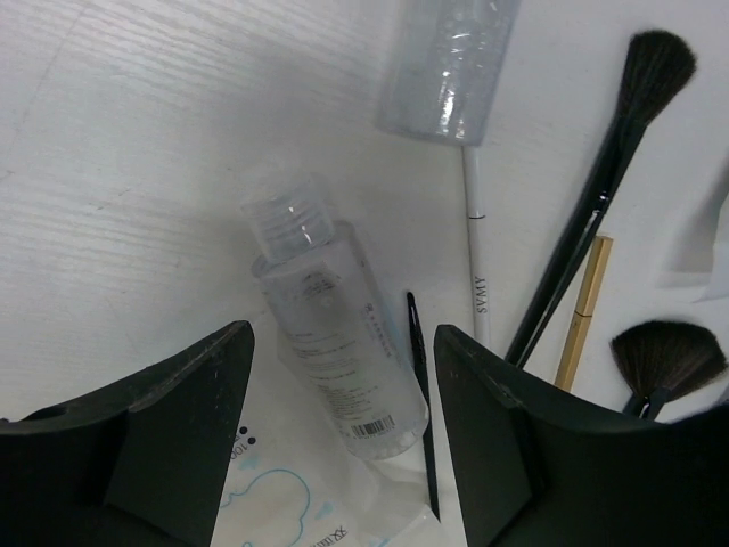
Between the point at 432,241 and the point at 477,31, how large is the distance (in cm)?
8.3

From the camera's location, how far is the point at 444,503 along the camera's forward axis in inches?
10.09

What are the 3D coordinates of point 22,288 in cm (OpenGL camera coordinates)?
(-12.7, -0.3, -16.5)

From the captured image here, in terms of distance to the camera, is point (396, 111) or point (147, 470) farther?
point (396, 111)

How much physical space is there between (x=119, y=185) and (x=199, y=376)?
0.095 meters

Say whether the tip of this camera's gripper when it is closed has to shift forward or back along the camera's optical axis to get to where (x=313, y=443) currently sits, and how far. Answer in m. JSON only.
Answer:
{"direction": "forward", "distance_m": 0.036}

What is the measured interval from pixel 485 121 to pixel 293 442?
0.492ft

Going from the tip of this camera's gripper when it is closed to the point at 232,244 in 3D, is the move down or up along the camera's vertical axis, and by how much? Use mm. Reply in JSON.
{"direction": "up", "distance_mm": 31}

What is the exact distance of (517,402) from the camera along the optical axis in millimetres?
81

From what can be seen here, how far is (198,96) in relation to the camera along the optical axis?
0.155 meters

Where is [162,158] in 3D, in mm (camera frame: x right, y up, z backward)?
(-71, 44, -159)

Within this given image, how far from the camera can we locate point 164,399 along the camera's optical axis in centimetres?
8.4

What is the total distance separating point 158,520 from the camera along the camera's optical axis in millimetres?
81

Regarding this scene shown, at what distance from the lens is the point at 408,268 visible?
0.643 ft

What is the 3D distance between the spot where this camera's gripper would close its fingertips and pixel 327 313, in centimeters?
0.9

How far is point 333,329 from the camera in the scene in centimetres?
15.8

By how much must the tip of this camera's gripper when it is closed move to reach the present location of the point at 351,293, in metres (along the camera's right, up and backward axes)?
(0.002, 0.013, -0.005)

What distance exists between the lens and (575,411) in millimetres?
74

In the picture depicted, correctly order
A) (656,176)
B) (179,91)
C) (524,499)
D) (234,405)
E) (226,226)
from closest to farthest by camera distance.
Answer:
1. (524,499)
2. (234,405)
3. (179,91)
4. (226,226)
5. (656,176)

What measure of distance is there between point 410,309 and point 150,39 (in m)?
0.142

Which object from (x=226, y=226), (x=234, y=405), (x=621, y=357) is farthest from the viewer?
(x=621, y=357)

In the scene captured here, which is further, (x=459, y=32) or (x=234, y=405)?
(x=459, y=32)

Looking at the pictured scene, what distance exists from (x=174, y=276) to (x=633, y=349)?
232 mm

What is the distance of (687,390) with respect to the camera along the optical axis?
0.252 meters

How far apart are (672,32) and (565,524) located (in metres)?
0.207

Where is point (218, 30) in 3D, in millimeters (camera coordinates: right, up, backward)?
(-48, 85, -149)
